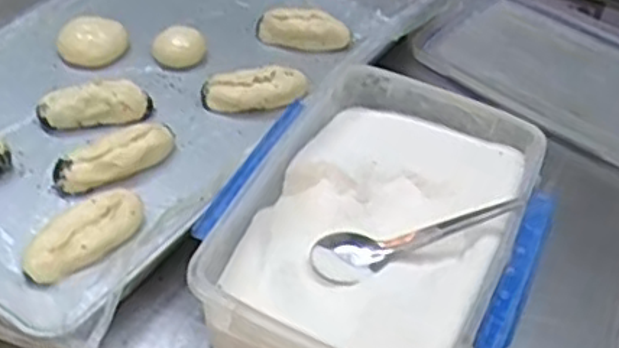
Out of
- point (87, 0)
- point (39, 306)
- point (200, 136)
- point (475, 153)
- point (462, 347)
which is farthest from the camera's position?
point (87, 0)

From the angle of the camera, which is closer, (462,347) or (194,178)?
(462,347)

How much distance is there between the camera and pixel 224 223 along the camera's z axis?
0.624m

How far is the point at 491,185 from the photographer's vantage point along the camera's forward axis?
0.723m

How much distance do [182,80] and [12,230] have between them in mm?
271

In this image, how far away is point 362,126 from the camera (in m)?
0.786

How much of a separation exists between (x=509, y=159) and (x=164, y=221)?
12.42 inches

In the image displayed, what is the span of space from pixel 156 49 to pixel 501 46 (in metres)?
0.415

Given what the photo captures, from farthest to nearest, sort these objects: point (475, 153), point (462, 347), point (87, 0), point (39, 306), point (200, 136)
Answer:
1. point (87, 0)
2. point (200, 136)
3. point (475, 153)
4. point (39, 306)
5. point (462, 347)

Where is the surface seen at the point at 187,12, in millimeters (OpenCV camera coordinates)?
(-155, -205, 1005)

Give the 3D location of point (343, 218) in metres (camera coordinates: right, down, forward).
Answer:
(0.029, 0.038, 0.697)

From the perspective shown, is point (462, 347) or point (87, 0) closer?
point (462, 347)

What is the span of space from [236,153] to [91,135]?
15.3cm

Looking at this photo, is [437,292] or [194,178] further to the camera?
[194,178]

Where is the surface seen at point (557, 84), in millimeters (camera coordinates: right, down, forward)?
(294, -107, 961)

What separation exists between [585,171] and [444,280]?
0.848 feet

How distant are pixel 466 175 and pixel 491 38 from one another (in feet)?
1.063

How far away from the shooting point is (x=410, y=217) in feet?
2.290

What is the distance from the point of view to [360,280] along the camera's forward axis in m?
0.654

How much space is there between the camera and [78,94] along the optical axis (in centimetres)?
81.0

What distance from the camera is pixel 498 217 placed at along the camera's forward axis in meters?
0.661

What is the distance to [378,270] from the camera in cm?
66.3

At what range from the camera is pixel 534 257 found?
0.647 m
